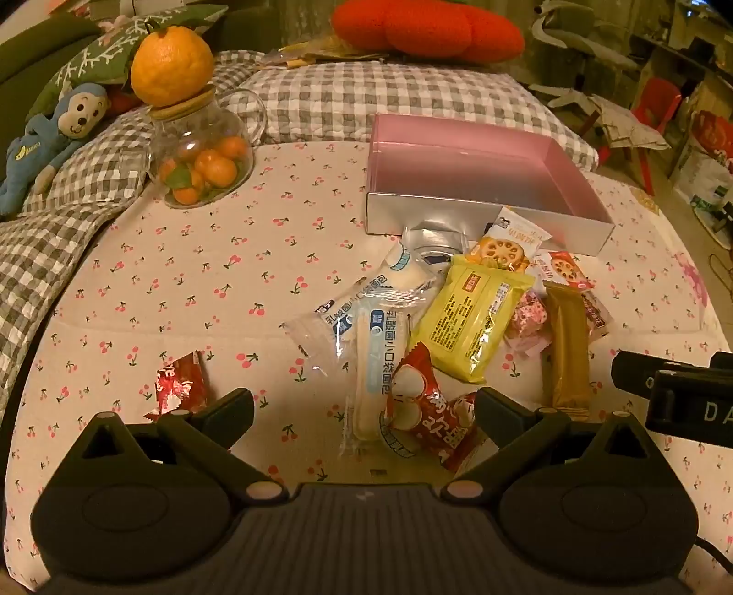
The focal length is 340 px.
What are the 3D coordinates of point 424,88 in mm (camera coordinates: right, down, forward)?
(90, -325, 413)

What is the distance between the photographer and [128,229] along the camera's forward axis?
34.1 cm

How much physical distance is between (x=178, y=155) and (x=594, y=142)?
5.576 ft

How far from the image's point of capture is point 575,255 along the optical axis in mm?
301

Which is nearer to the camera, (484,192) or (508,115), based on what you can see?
(484,192)

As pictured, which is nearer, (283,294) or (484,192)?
(283,294)

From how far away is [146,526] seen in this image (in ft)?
0.135

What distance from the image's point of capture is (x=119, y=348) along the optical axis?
24.8cm

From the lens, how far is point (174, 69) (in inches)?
9.46

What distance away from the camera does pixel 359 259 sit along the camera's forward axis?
30.1 centimetres

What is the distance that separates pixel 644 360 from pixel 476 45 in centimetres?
55.9

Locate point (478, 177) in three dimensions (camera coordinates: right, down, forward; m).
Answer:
(0.142, -0.164, 0.379)

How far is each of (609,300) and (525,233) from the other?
12.1 cm

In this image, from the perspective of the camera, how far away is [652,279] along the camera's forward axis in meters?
0.286

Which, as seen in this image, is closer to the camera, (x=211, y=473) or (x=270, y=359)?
(x=211, y=473)

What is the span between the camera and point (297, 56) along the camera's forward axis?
0.486 meters

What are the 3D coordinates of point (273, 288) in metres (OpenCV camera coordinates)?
(-0.077, -0.020, 0.285)

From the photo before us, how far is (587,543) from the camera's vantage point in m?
0.037

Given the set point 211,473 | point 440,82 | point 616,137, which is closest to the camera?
point 211,473

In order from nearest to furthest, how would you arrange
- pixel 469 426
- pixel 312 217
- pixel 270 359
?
pixel 469 426
pixel 270 359
pixel 312 217

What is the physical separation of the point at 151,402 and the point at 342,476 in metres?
0.157

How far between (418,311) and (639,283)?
26.9 centimetres

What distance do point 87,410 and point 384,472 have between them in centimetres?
24.9
